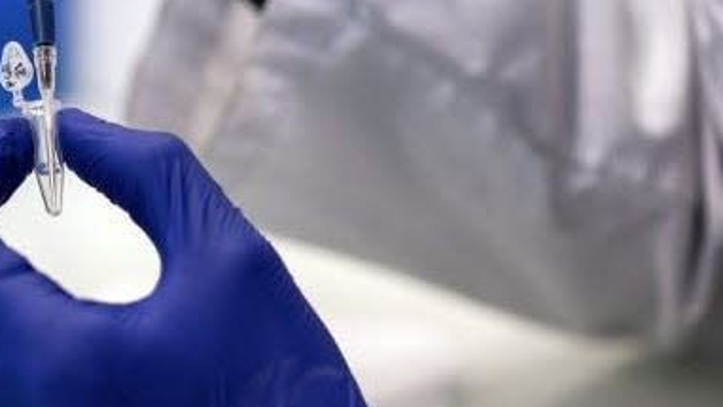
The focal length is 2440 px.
[request] Looking at the microcentrifuge tube, how wide is it?
[reply] ~0.8cm
[request] Range to the microcentrifuge tube?
[reply] ~56.0cm
[request] How long is the microcentrifuge tube, as best you can tell?
[reply] ~4.0cm
